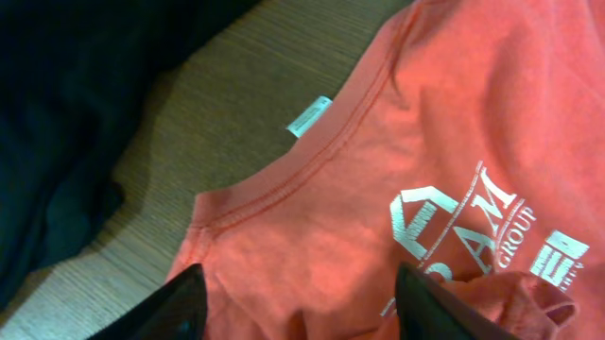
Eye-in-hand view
Were the photo reflected across its horizontal midline, where would the black garment at x=87, y=50 end up, left or right?
=> left
Which direction, left or right, would a camera pan that heads away from the black garment at x=87, y=50?
=> right
